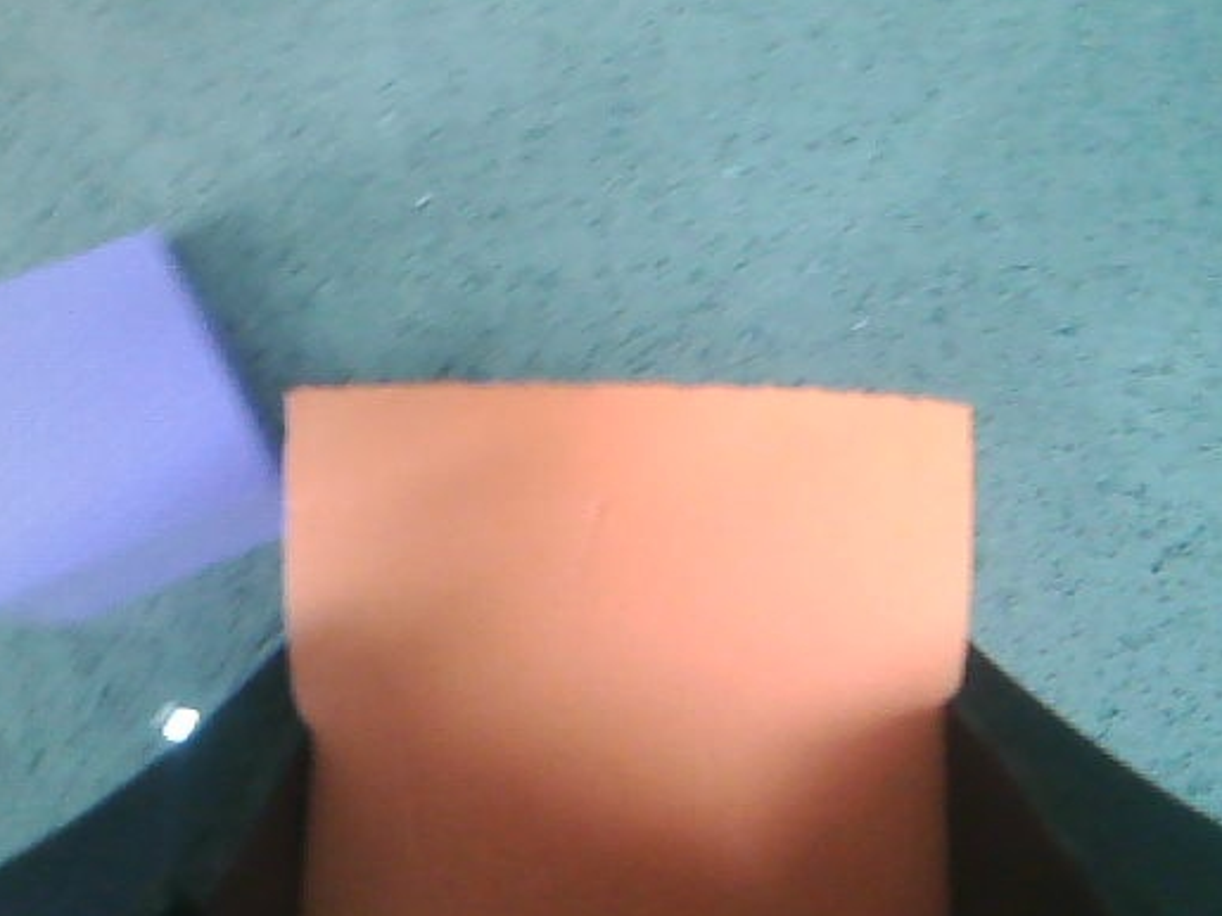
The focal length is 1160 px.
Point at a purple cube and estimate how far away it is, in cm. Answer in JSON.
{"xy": [62, 421], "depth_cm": 23.0}
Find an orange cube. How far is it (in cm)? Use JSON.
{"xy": [625, 698], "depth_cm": 9.4}
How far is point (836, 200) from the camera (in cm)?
33.1
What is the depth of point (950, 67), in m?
0.346
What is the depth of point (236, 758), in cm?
8.8
